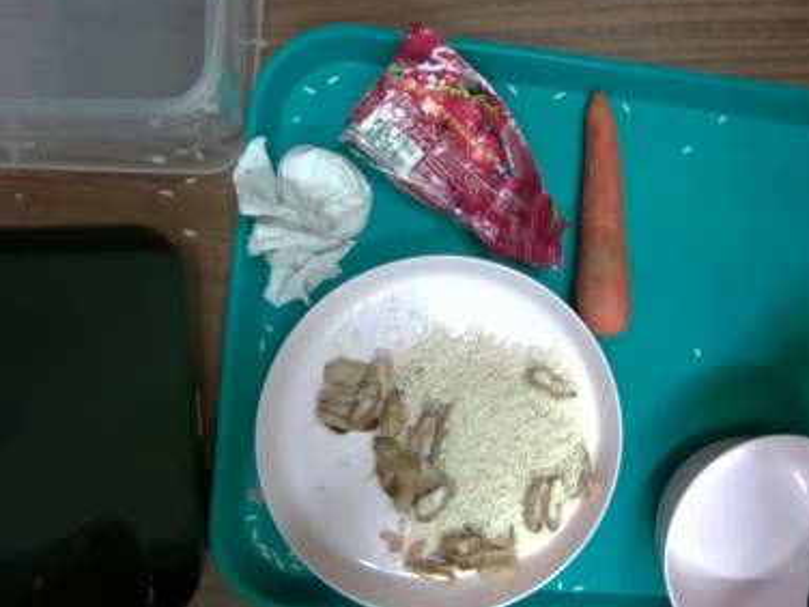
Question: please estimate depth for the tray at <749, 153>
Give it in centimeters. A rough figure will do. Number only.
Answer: 39

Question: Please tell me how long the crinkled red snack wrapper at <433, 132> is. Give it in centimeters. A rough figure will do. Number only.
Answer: 12

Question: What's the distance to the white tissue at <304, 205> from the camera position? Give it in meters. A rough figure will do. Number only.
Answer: 0.33

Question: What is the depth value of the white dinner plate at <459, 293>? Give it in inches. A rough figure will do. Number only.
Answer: 14

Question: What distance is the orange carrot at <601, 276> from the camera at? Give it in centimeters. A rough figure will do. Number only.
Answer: 36

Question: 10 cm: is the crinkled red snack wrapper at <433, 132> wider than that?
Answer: no

